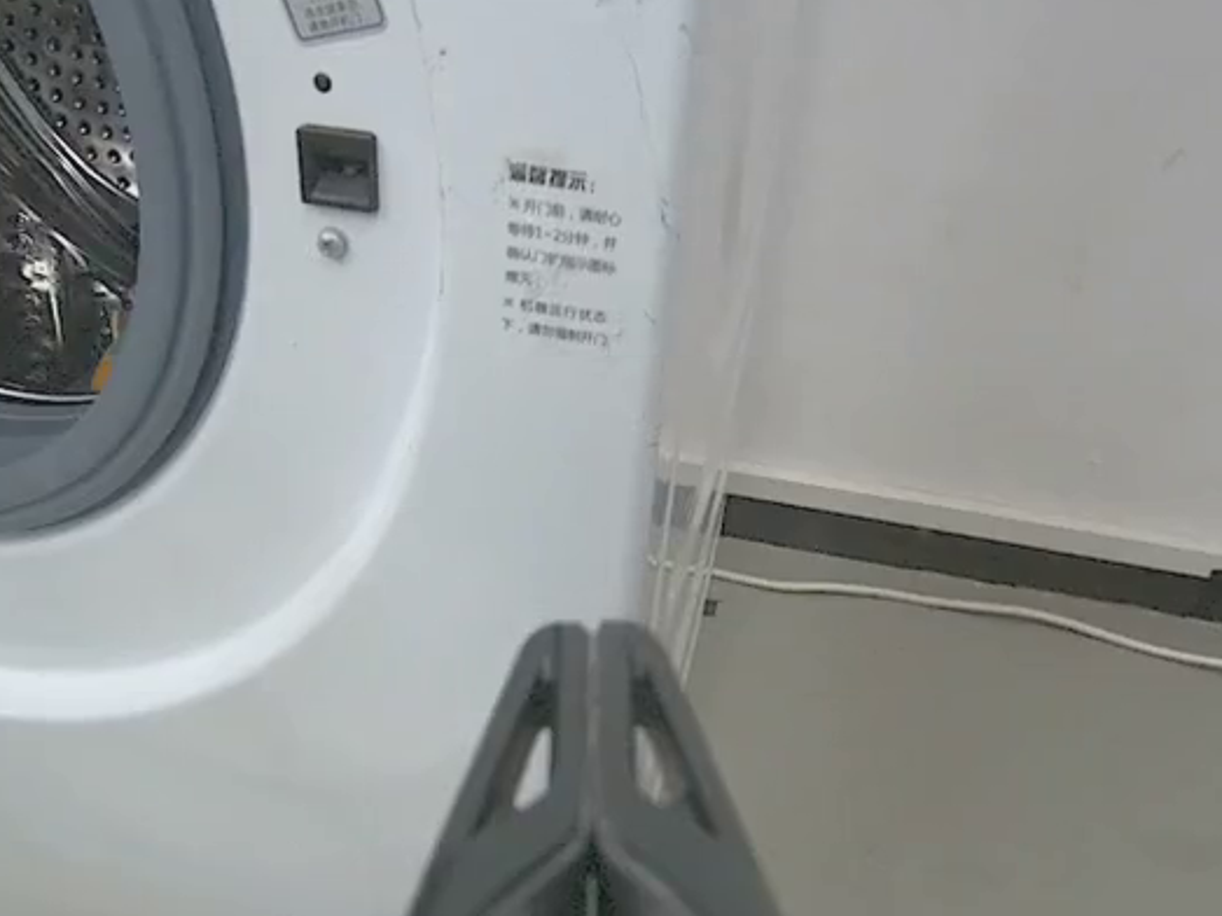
the label at (564, 223)_width (millimetres): 32
depth to the label at (564, 223) (millimetres): 293
the label at (564, 223) real-world length (millimetres): 45
